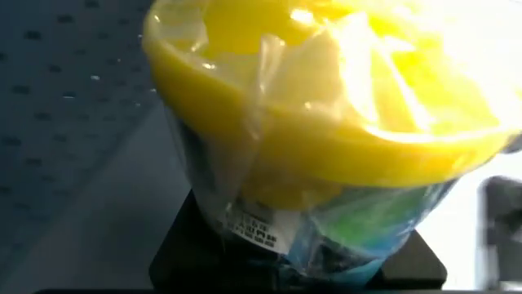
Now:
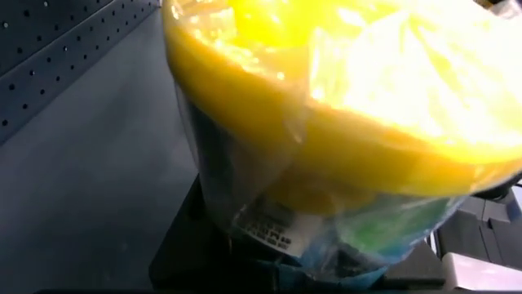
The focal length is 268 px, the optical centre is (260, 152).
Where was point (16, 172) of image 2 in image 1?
[145, 174]
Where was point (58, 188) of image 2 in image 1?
[179, 192]
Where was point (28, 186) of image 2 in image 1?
[156, 187]
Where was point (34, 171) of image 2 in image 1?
[159, 174]
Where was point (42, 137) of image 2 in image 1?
[160, 143]
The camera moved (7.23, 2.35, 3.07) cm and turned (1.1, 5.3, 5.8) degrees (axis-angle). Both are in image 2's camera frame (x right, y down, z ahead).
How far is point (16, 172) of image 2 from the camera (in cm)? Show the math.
In image 1: (145, 174)
Lens distortion: small
Corrected for the turn = (145, 174) rotated by (-1.1, -5.3, -5.8) degrees = (117, 194)
Shift in x = 117 − 16 = 101 px
Pixels from centre = 117 − 260 = -143 px
Depth = (focal length × move right − pixels from centre × move ahead) ÷ shift = (268 × 7.23 − (-143) × 3.07) ÷ 101 = (1937.64 − (-439.01)) ÷ 101 = 2376.65 ÷ 101 = 23.5 cm
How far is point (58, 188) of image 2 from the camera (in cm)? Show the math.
In image 1: (179, 192)
Lens distortion: small
Corrected for the turn = (179, 192) rotated by (-1.1, -5.3, -5.8) degrees = (156, 208)
Shift in x = 156 − 58 = 98 px
Pixels from centre = 156 − 260 = -104 px
Depth = (focal length × move right − pixels from centre × move ahead) ÷ shift = (268 × 7.23 − (-104) × 3.07) ÷ 98 = (1937.64 − (-319.28)) ÷ 98 = 2256.92 ÷ 98 = 23.0 cm
